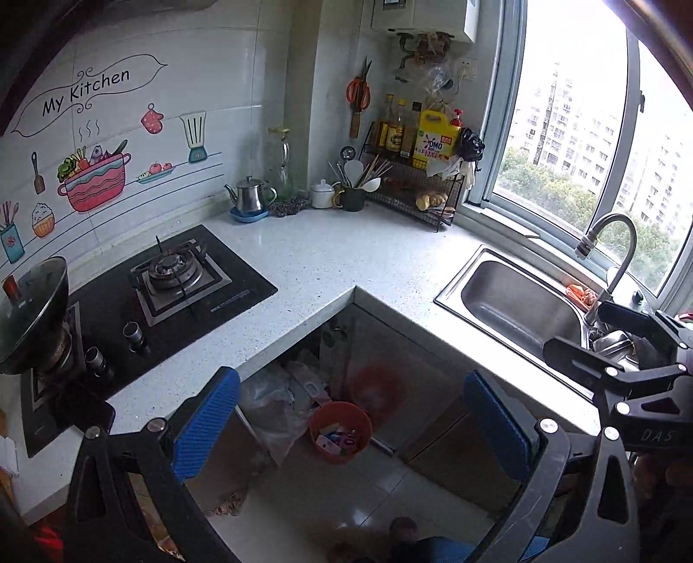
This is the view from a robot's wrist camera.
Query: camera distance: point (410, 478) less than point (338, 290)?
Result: no
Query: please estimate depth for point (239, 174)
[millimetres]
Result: 752
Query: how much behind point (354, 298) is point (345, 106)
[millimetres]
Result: 149
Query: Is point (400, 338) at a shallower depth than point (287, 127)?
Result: yes
